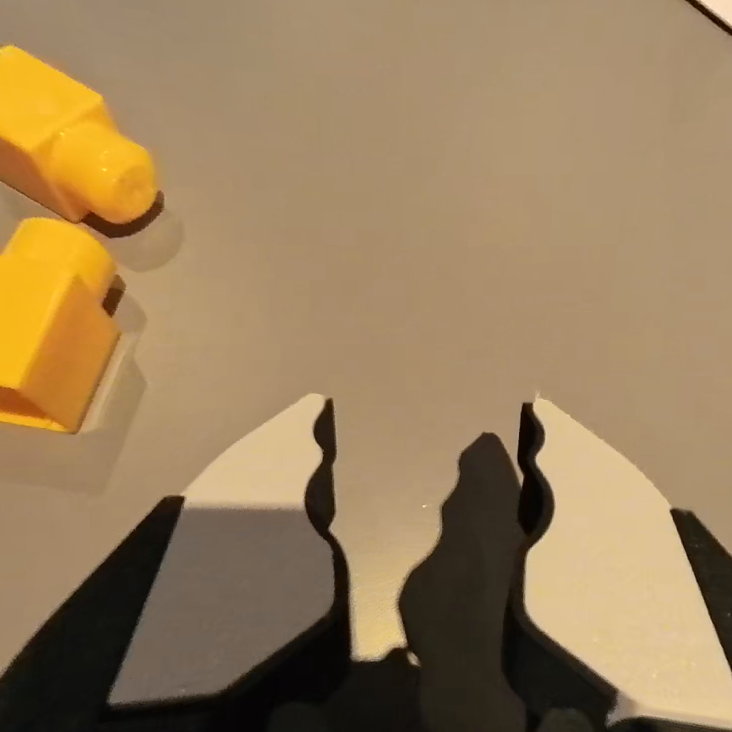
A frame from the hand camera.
Which is more close to camera, the spot at pixel (x=437, y=447) or the spot at pixel (x=120, y=62)?
the spot at pixel (x=437, y=447)

Does the spot at pixel (x=371, y=226) sit beyond the 10 inches mark from the camera? Yes or no?
no

What distance separates the spot at pixel (x=385, y=79) from the spot at pixel (x=371, y=226)? In inches, please.
approx. 3.3 inches

How far apart are the spot at pixel (x=672, y=423) and the spot at pixel (x=333, y=555) in real space, point to point? In inches, please.
approx. 5.7 inches

Kindly provide the distance between the spot at pixel (x=120, y=62) and the spot at pixel (x=643, y=321). In inches, please.
approx. 9.4 inches

